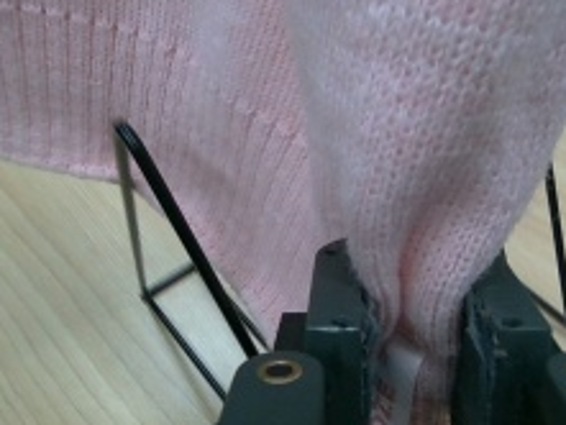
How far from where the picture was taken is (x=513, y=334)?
72mm

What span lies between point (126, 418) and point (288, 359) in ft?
0.72

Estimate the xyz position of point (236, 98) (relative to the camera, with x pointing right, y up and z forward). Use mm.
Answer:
(-10, 25, 128)

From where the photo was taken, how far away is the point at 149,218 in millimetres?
347

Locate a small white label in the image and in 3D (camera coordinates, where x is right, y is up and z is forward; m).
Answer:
(395, 421), at (0.020, -0.037, 0.095)

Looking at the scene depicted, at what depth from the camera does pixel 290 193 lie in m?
0.13

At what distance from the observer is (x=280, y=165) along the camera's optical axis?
0.13 meters

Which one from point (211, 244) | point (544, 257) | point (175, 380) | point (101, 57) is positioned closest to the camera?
point (101, 57)

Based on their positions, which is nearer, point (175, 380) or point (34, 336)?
point (175, 380)

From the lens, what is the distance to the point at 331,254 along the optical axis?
0.333 feet

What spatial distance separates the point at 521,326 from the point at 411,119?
32 millimetres

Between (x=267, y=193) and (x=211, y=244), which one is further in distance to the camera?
(x=211, y=244)

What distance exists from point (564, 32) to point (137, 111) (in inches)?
4.23

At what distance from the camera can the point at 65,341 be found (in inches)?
11.70

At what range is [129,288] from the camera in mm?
316

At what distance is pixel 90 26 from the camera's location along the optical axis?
0.13m

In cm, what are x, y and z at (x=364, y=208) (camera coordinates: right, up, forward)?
(1.2, 0.1, 8.2)

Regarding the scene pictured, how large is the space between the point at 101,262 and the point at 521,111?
0.958ft
